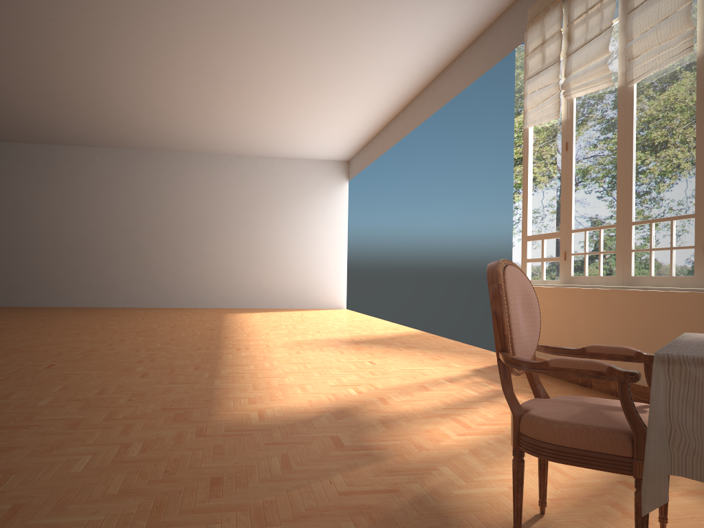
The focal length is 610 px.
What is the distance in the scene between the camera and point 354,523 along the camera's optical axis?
212 centimetres

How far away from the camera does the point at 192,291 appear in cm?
1565

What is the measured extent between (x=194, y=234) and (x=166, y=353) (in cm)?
952

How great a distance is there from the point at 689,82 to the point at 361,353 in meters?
4.14

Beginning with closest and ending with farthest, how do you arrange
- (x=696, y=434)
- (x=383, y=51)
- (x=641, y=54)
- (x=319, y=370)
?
(x=696, y=434)
(x=641, y=54)
(x=319, y=370)
(x=383, y=51)

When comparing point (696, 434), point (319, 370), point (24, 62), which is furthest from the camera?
point (24, 62)

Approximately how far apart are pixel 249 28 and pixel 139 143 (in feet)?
26.0

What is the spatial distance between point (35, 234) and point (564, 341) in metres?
13.7

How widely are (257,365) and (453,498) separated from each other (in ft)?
12.1

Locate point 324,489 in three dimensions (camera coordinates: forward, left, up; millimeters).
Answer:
(2457, 112, -877)

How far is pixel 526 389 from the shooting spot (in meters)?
4.78

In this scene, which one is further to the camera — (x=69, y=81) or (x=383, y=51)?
(x=69, y=81)

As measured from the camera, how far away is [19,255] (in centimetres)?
1487

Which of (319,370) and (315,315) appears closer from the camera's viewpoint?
(319,370)

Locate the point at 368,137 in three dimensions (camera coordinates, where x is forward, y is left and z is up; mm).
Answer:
(13629, -377, 3002)

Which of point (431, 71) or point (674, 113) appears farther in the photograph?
point (431, 71)

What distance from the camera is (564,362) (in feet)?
5.96

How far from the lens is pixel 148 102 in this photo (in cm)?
1116

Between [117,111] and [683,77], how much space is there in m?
10.4

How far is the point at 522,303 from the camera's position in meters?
2.16

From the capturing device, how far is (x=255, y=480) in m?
2.55

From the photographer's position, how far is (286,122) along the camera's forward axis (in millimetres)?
12422

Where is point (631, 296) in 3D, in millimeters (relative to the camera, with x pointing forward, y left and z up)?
(4393, -2014, -182)
